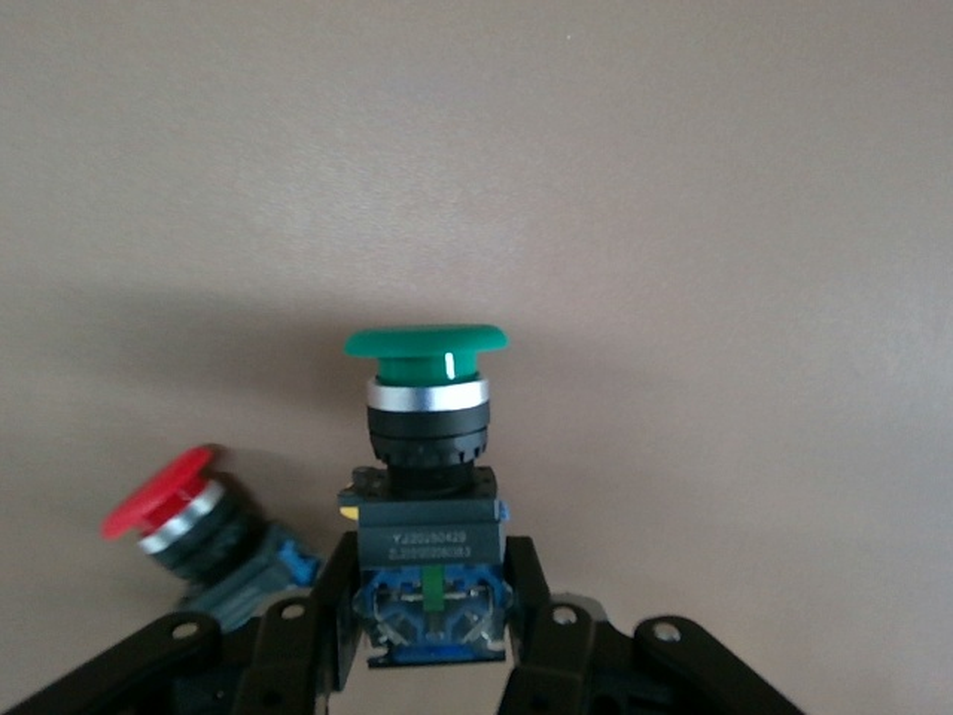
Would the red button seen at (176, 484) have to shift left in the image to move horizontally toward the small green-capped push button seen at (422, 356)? no
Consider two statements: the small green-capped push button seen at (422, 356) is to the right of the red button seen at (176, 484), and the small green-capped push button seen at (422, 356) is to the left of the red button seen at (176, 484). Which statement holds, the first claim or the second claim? the first claim
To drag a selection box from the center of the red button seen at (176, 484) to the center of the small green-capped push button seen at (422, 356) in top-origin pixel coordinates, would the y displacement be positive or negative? negative
